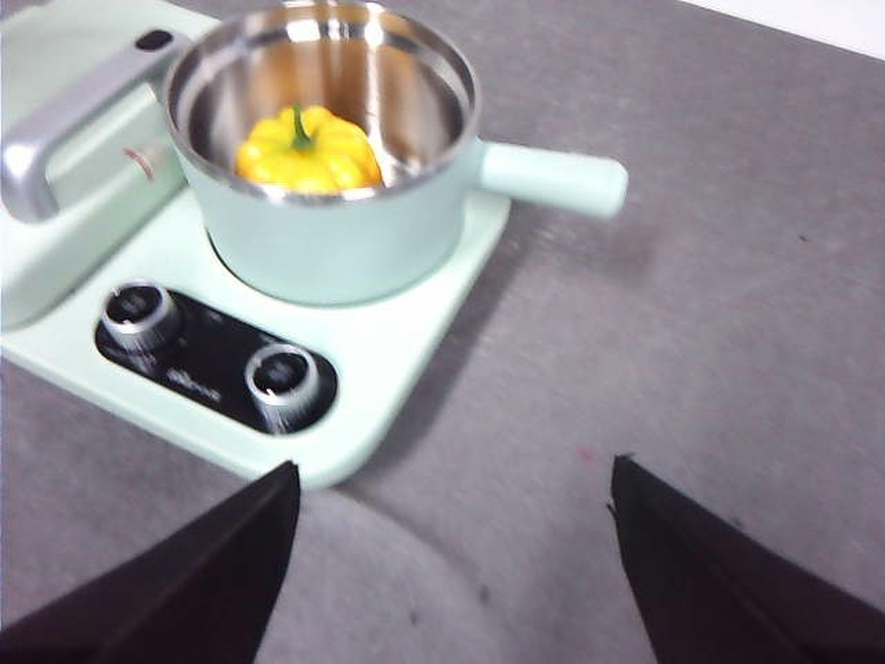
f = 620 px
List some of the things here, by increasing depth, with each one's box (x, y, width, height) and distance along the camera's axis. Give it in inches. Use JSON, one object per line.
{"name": "mint green toy stove", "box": [1, 0, 508, 488], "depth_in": 12.3}
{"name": "mint green pot", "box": [166, 3, 462, 303], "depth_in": 13.7}

